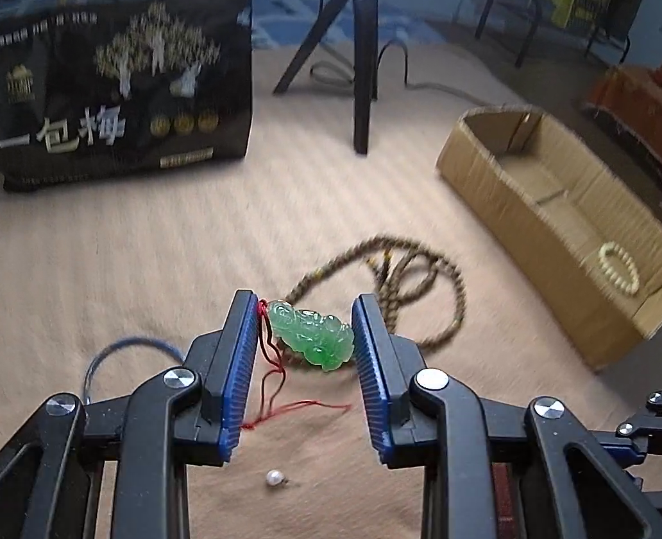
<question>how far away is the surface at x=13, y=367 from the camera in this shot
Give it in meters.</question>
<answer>The depth is 0.183 m.</answer>
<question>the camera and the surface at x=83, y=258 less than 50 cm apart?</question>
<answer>yep</answer>
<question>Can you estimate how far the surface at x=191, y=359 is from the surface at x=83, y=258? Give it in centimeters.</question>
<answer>Roughly 20.9 cm.</answer>
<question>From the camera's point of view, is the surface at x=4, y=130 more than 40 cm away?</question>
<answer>nope</answer>
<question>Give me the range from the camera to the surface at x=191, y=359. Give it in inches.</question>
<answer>3.6 in.</answer>
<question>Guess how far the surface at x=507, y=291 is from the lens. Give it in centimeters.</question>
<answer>Depth: 30.4 cm.</answer>
